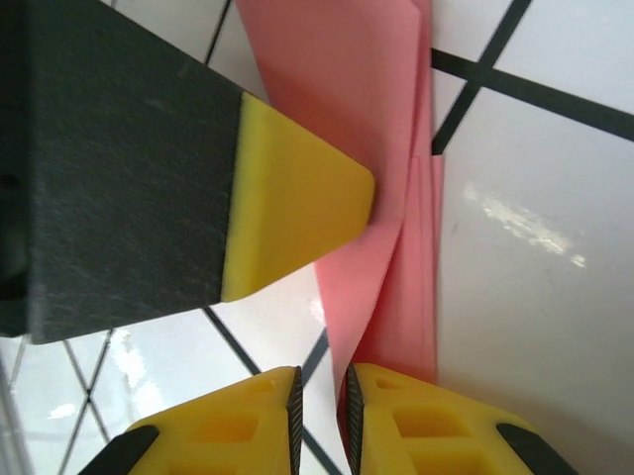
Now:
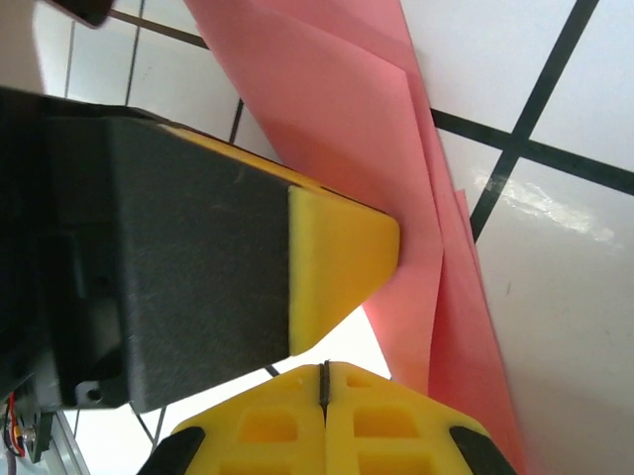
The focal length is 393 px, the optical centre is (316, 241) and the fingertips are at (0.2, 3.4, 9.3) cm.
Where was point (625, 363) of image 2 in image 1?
[561, 304]
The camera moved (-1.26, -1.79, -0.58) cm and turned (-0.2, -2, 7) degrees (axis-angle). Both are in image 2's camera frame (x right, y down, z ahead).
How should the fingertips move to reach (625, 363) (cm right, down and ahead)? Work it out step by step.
Same point in image 1: (561, 304)
Lens distortion: small
Corrected for the turn = (561, 304) rotated by (0.2, 2, -7) degrees = (586, 272)
Parallax in y = 272 − 363 = -91 px
Pixels from centre = 272 − 241 = 31 px
Depth = (focal length × move down − pixels from centre × move ahead) / parallax = (393 × (-1.79) − 31 × (-0.58)) / (-91) = (-703.47 − (-17.98)) / (-91) = -685.49 / (-91) = 7.5 cm
Right of the camera = (x − centre x) × depth / focal length = (625 − 316) × 7.5 / 393 = 5.9 cm
Down from the camera = (y − centre y) × depth / focal length = (363 − 241) × 7.5 / 393 = 2.3 cm
Offset = (right, down, depth) − fingertips = (5.9, 2.3, 7.5) − (0.2, 3.4, 9.3) = (5.7, -1.1, -1.8) cm
If I closed now, would that point be between the fingertips? no
